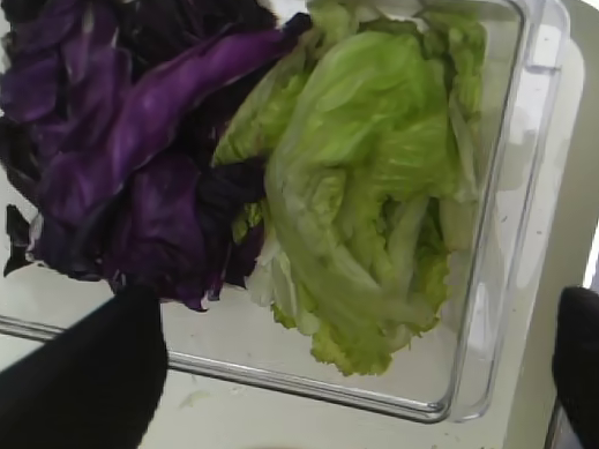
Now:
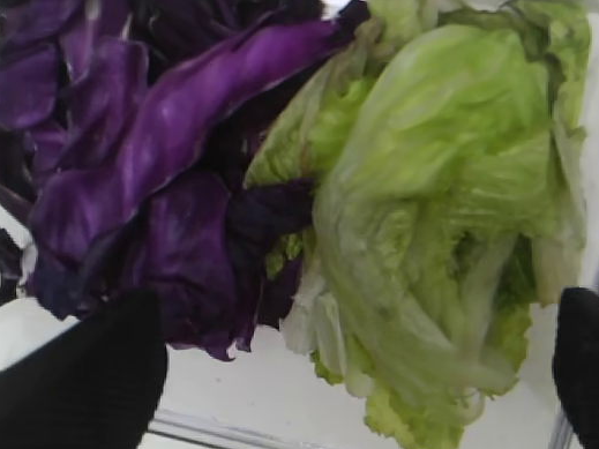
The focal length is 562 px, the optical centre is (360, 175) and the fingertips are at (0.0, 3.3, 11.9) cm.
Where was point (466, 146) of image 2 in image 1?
[378, 124]
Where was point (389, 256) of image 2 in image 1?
[324, 213]
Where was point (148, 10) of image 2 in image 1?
[132, 24]
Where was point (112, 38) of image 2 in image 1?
[103, 47]
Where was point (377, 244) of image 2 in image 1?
[315, 204]
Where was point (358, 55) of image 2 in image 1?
[299, 57]
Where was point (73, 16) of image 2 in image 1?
[72, 30]
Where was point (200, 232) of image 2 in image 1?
[175, 202]
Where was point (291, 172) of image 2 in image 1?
[249, 152]
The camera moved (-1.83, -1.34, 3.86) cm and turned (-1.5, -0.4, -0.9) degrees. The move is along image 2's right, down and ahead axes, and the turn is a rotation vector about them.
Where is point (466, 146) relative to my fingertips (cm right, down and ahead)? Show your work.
Match in image 1: (378, 124)
Lens distortion: small
With the camera's turn undone = (378, 124) rotated by (1.5, 0.4, 0.9) degrees = (383, 109)
Shift in x = 383 − 466 = -83 px
Pixels from centre = 383 − 360 = 23 px
Depth = (focal length × move right − pixels from centre × move ahead) / shift = (562 × (-1.83) − 23 × 3.86) / (-83) = (-1028.46 − 88.78) / (-83) = -1117.24 / (-83) = 13.5 cm
Right of the camera = (x − centre x) × depth / focal length = (466 − 360) × 13.5 / 562 = 2.5 cm
Down from the camera = (y − centre y) × depth / focal length = (146 − 175) × 13.5 / 562 = -0.7 cm
Offset = (right, down, depth) − fingertips = (2.5, -0.7, 13.5) − (0.0, 3.3, 11.9) = (2.5, -4.0, 1.6) cm
Between the fingers? no
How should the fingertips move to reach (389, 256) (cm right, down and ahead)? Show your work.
Match in image 1: (324, 213)
Lens distortion: small
With the camera's turn undone = (324, 213) rotated by (1.5, 0.4, 0.9) degrees = (328, 198)
Shift in x = 328 − 389 = -61 px
Pixels from centre = 328 − 360 = -32 px
Depth = (focal length × move right − pixels from centre × move ahead) / shift = (562 × (-1.83) − (-32) × 3.86) / (-61) = (-1028.46 − (-123.52)) / (-61) = -904.94 / (-61) = 14.8 cm
Right of the camera = (x − centre x) × depth / focal length = (389 − 360) × 14.8 / 562 = 0.8 cm
Down from the camera = (y − centre y) × depth / focal length = (256 − 175) × 14.8 / 562 = 2.1 cm
Offset = (right, down, depth) − fingertips = (0.8, 2.1, 14.8) − (0.0, 3.3, 11.9) = (0.8, -1.2, 2.9) cm
Between the fingers? no
